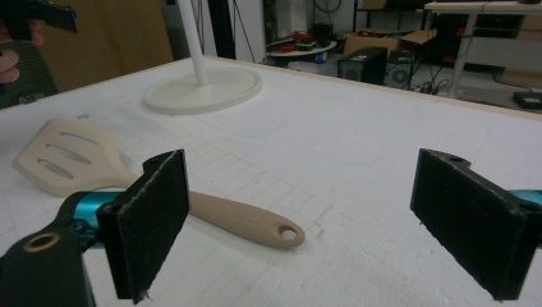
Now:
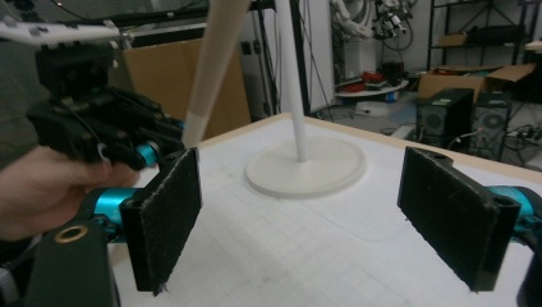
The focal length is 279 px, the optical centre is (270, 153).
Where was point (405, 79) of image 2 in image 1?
[334, 41]
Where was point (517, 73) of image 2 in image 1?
[423, 37]
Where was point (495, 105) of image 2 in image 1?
[401, 61]
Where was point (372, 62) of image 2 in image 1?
[303, 22]
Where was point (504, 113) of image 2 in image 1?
[408, 68]
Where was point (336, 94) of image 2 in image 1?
[268, 53]
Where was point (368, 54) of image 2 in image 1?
[299, 13]
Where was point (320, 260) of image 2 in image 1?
[198, 153]
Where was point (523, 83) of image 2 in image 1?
[426, 46]
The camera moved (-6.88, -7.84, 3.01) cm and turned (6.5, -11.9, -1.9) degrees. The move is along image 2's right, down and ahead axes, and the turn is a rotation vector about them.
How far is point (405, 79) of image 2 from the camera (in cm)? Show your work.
Same point in image 1: (334, 41)
Lens distortion: small
Without the rotation = (334, 41) rotated by (-6.5, 11.9, 1.9) degrees = (399, 73)
Disparity in x = 399 - 405 = -6 px, too small to triangulate
Estimated depth: about 297.9 cm
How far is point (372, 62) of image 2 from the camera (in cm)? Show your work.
Same point in image 1: (303, 22)
Lens distortion: small
Without the rotation = (303, 22) rotated by (-6.5, 11.9, 1.9) degrees = (365, 56)
Disparity in x = 365 - 372 = -7 px, too small to triangulate
Estimated depth: about 307.0 cm
